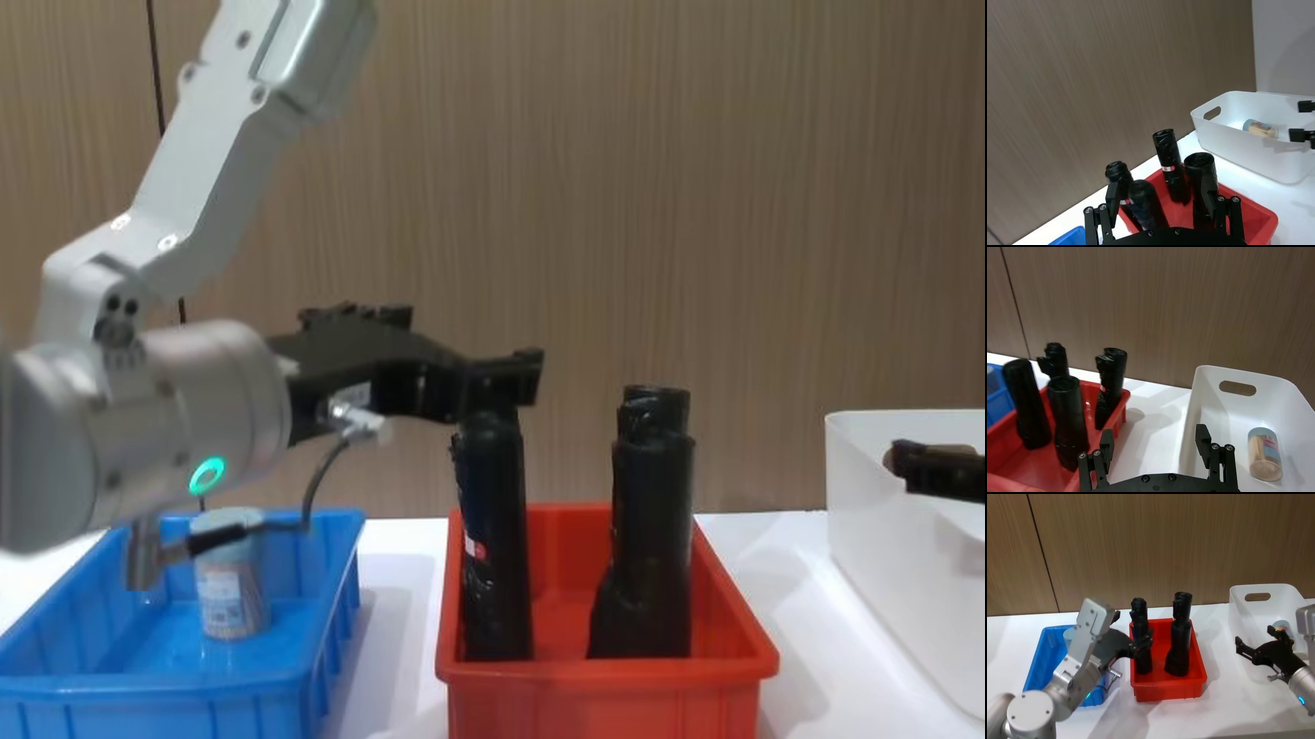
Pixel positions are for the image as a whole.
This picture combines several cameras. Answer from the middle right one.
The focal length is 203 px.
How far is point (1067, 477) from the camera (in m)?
0.32
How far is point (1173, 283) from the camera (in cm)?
46.4
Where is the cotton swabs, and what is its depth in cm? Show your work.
Position in the image: (1263, 454)
Opposite edges: (1263, 428), (1266, 481)
Apparent span = sqrt((1266 - 1263)**2 + (481 - 428)**2) = 53 px
True span ~ 8.7 cm
Distance = focal length * true span / apparent span = 203 * 8.7 / 53 = 33.3 cm
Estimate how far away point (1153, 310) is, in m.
0.51
